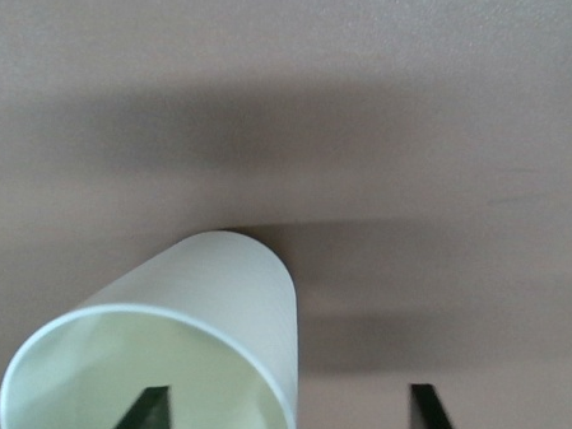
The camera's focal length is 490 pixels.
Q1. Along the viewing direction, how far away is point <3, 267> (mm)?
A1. 218 mm

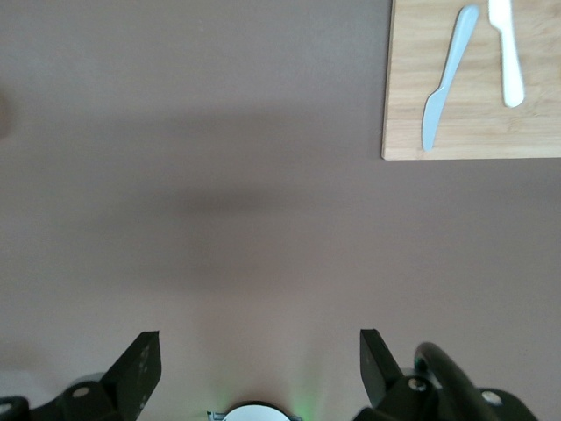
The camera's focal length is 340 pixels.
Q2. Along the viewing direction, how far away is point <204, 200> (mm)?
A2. 517 mm

